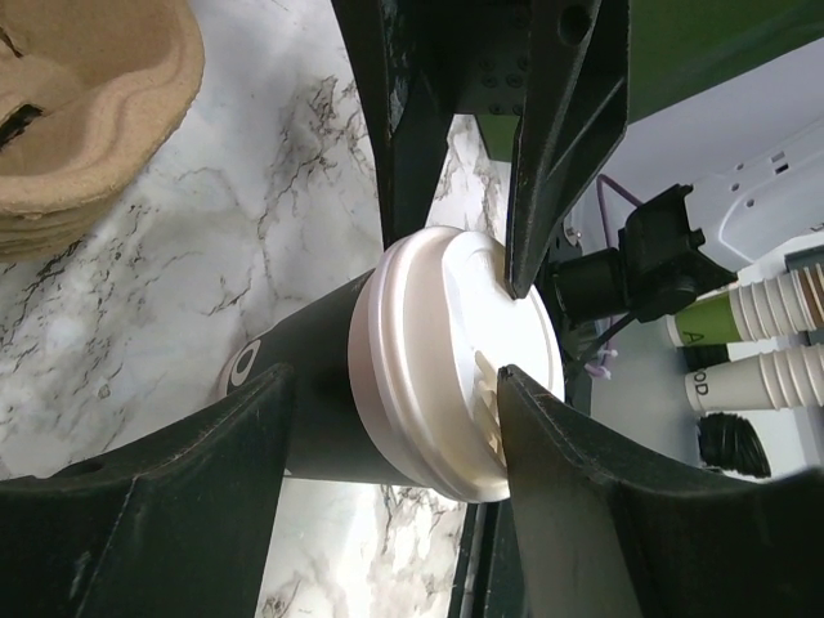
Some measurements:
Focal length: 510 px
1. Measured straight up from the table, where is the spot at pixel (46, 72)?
around 3.1 cm
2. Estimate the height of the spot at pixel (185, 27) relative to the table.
around 7.3 cm
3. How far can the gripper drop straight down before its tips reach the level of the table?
around 9.5 cm
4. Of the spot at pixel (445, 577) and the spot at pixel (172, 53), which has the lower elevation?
the spot at pixel (445, 577)
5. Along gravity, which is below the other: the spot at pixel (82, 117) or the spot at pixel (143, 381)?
the spot at pixel (143, 381)
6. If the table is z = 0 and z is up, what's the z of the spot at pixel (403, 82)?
around 10.6 cm
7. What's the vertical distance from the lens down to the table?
around 19.6 cm
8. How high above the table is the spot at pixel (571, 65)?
around 16.0 cm
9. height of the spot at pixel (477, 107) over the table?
around 10.7 cm
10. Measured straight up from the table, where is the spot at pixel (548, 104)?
around 15.0 cm
